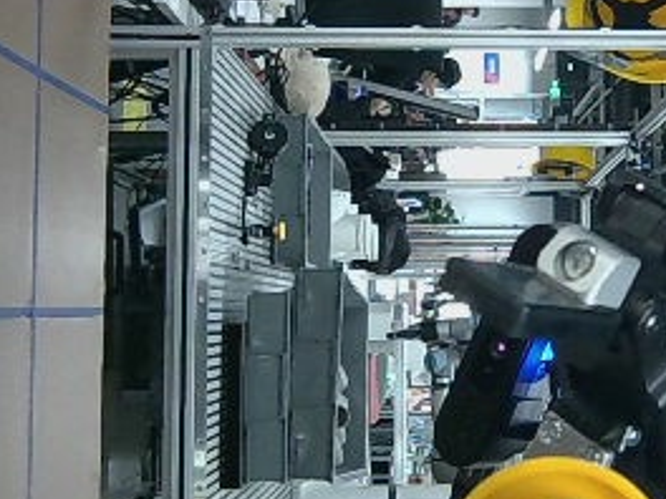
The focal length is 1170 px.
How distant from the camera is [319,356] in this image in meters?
2.098

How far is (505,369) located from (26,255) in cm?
92.3

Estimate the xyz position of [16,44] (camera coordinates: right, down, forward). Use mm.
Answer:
(-297, -195, 1156)

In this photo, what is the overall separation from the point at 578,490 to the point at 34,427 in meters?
1.077

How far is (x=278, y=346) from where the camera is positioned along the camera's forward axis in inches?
82.96

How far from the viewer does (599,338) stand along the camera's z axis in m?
0.284

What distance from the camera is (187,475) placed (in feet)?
5.996

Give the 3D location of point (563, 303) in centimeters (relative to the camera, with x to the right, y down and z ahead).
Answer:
(6.3, 1.5, 31.7)

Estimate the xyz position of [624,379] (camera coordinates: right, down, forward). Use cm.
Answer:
(6.9, 3.1, 27.1)

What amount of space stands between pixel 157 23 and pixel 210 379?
0.607 metres

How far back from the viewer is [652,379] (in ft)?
0.858

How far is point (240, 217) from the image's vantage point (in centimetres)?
222.9

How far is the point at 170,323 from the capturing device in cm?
189.2

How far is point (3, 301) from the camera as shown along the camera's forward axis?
1126 millimetres

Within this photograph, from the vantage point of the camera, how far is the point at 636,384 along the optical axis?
0.266 meters

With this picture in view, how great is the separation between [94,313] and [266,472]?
730mm
